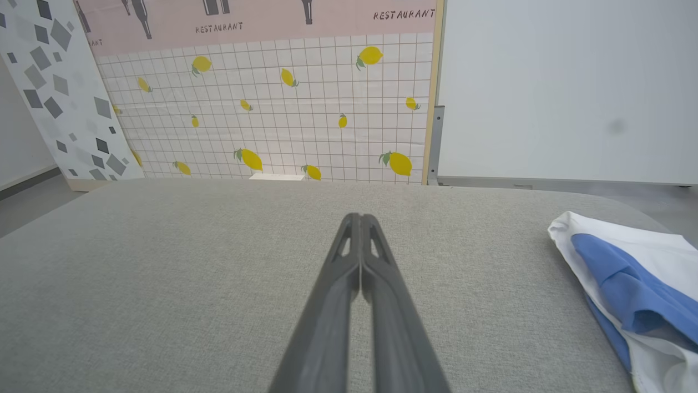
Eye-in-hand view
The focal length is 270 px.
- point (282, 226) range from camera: 386 mm
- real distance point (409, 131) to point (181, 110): 872 mm
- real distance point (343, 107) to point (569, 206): 705 mm
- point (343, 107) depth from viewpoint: 934 mm
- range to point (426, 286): 280 mm
